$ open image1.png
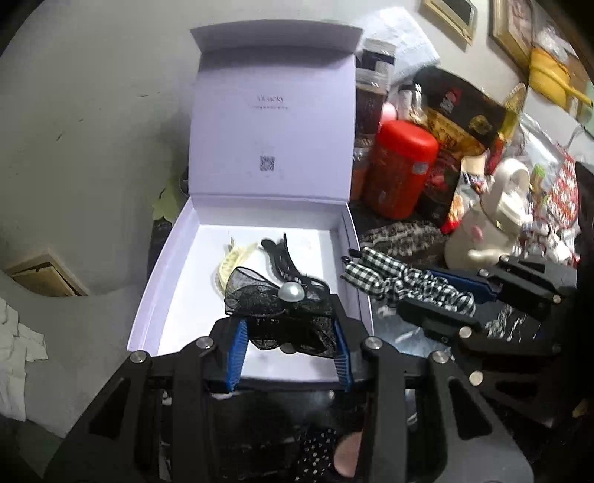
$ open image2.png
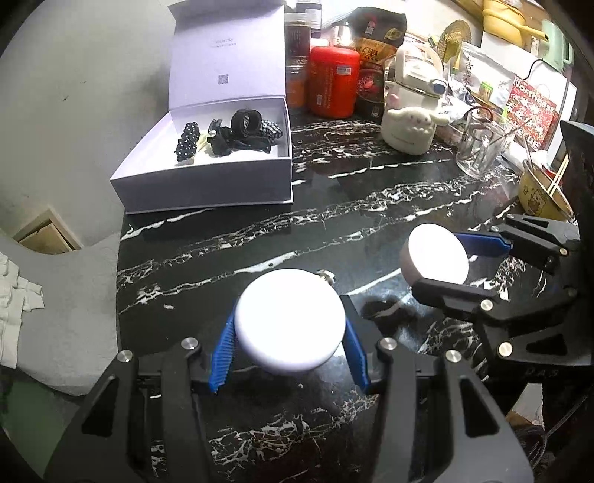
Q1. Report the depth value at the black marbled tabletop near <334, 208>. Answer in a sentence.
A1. The black marbled tabletop near <334, 208> has a depth from the camera of 10.0in.

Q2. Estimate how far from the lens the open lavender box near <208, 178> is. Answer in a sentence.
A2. From the viewpoint of this photo, the open lavender box near <208, 178> is 8.9in away.

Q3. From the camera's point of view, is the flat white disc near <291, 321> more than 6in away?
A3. no

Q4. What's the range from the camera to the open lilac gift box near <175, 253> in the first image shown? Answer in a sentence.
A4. The open lilac gift box near <175, 253> in the first image shown has a depth from the camera of 10.2in.

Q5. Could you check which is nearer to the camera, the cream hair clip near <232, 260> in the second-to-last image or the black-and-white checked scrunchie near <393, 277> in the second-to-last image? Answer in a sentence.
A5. Depth-wise, of the cream hair clip near <232, 260> in the second-to-last image and the black-and-white checked scrunchie near <393, 277> in the second-to-last image, the nearer is the black-and-white checked scrunchie.

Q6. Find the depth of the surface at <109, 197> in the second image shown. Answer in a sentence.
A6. The range from the camera to the surface at <109, 197> in the second image shown is 21.3in.

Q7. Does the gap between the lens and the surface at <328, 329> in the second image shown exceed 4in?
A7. no

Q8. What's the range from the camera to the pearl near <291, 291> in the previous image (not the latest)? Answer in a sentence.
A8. Looking through the camera, the pearl near <291, 291> in the previous image (not the latest) is about 3.8in away.

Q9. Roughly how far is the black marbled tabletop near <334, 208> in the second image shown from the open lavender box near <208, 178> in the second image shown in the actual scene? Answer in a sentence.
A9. From the black marbled tabletop near <334, 208> in the second image shown to the open lavender box near <208, 178> in the second image shown it is 5.6in.

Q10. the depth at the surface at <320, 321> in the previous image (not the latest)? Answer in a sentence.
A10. The range from the camera to the surface at <320, 321> in the previous image (not the latest) is 3.8in.

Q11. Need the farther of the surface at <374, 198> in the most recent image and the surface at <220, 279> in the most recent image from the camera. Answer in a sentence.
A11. Between the surface at <374, 198> in the most recent image and the surface at <220, 279> in the most recent image, the greater distance from the camera belongs to the surface at <374, 198> in the most recent image.

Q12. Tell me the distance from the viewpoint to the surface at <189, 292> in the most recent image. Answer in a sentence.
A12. Relative to the camera, the surface at <189, 292> in the most recent image sits at a depth of 7.4in.

